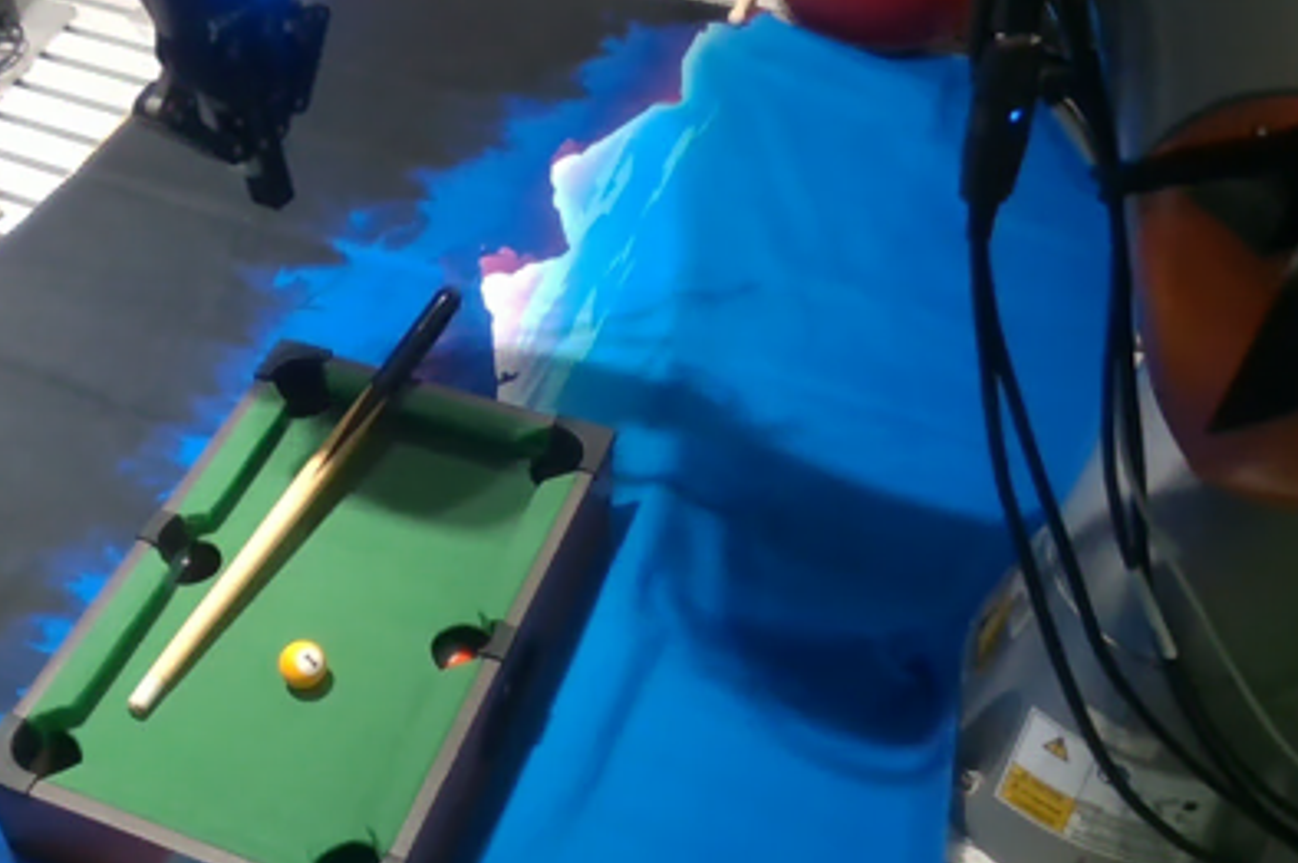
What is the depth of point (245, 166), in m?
0.813
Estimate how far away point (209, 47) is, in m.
0.746
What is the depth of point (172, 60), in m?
0.745
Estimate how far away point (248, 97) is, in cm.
77.1
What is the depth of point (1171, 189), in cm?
49.2
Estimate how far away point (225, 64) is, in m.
0.755
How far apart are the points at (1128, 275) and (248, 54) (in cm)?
43.5
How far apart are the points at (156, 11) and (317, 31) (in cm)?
9.9
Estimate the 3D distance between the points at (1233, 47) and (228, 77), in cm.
46.8
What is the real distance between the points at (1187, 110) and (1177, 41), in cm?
2.2
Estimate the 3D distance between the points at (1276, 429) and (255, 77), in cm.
50.7
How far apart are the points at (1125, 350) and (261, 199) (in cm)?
45.8
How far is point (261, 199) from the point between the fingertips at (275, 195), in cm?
1.9
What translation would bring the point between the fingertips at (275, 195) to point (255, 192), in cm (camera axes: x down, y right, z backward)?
0.2, -0.8, 1.9
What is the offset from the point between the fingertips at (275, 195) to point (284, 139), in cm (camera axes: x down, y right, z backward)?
-2.6, 0.8, 2.0
